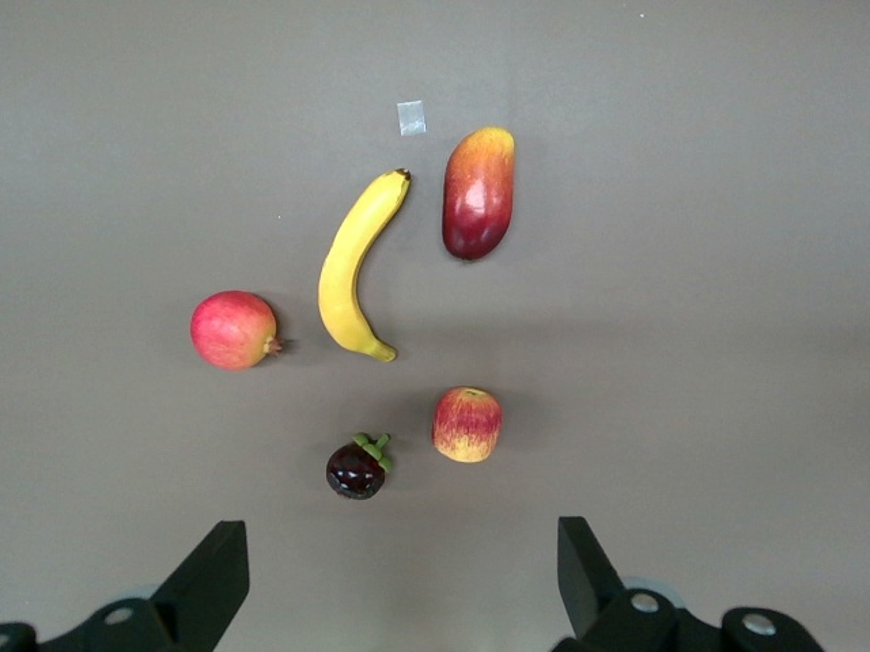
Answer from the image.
Considering only the image's vertical axis, the way the apple at (466, 424) lies from the pinkish-red round fruit at (234, 326) is down.
Measured against the pinkish-red round fruit at (234, 326), the banana at (378, 203) falls to the right in the image.
The pinkish-red round fruit at (234, 326) is the target; the vertical direction the banana at (378, 203) needs to travel in the image is down.
Relative to the pinkish-red round fruit at (234, 326), the apple at (466, 424) is on the right in the image.
